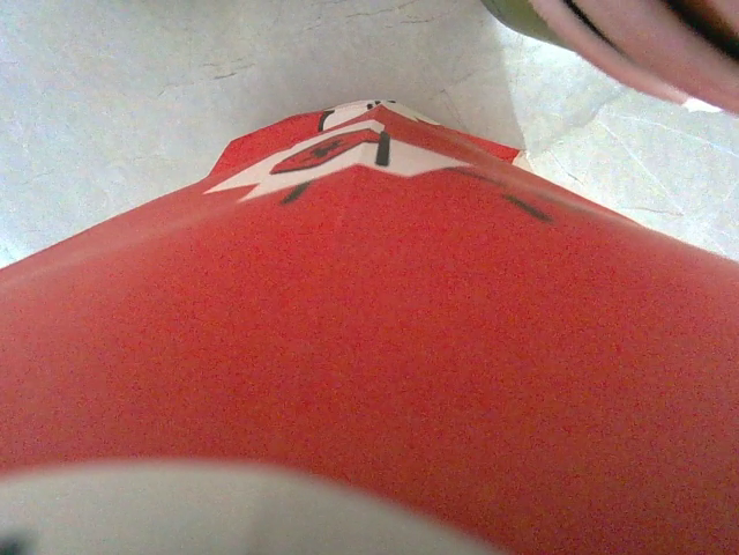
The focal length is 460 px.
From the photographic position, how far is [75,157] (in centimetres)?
18.4

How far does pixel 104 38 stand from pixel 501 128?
5.86 inches

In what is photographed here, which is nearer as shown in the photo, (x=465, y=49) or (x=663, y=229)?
(x=465, y=49)

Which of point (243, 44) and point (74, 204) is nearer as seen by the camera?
point (243, 44)

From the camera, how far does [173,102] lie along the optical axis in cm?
17.2

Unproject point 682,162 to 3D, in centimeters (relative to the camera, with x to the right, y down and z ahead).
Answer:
(11.9, -4.4, 16.8)

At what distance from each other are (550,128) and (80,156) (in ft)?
0.61

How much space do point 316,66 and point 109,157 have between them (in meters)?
0.09

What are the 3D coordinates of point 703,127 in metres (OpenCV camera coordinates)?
(0.123, -0.055, 0.162)

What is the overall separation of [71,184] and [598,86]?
0.691 ft

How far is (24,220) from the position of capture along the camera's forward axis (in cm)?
19.9

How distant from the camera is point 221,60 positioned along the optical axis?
0.537 ft

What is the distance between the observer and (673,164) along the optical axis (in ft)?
0.55

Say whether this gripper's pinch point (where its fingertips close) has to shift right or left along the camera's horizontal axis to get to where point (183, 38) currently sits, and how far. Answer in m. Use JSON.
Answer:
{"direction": "left", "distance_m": 0.066}

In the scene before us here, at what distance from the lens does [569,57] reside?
155 mm

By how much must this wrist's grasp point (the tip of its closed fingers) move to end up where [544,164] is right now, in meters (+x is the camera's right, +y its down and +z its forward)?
(0.067, -0.079, 0.079)

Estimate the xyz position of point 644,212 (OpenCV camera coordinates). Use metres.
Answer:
(0.111, -0.026, 0.178)

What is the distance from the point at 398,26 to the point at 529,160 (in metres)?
0.07

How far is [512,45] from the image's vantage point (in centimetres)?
15.5

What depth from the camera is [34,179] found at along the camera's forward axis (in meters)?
0.19

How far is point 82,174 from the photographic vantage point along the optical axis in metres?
0.19

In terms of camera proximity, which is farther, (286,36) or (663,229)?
(663,229)

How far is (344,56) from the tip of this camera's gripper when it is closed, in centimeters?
13.3

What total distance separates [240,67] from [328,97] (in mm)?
33
